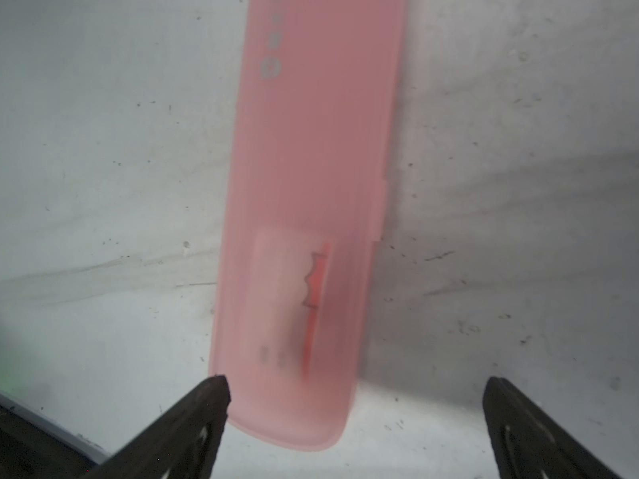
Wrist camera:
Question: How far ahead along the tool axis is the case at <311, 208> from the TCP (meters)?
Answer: about 0.057m

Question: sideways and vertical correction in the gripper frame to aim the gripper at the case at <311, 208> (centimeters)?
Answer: left: 2.3cm, up: 4.3cm

